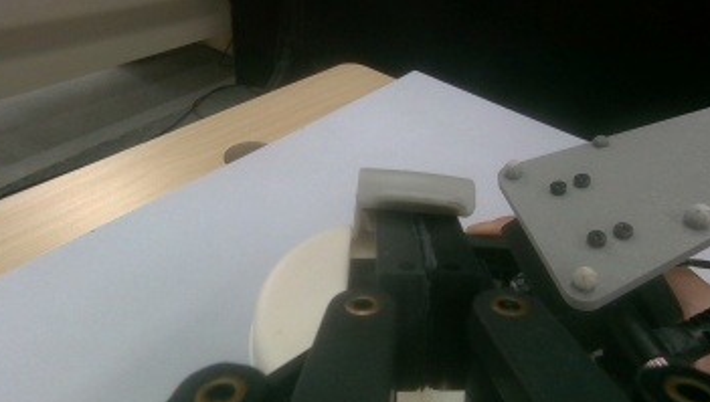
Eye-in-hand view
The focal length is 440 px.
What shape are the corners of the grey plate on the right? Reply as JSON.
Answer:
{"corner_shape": "rounded"}
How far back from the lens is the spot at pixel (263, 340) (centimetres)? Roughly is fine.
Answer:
~12 cm
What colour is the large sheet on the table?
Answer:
The sheet is white, with a slightly bluish tint.
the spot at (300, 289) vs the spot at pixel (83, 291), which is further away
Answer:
the spot at pixel (83, 291)
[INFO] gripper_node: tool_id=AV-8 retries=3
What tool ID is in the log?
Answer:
It's AV-8.
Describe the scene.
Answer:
A black gripper reaches over a large sheet laid on a wooden table, with a pale rounded object beside its jaws. A flat plate with screws is at the right, with some fingers or skin partly visible near it. The background is dark on the right, with a pale surface at the upper left.
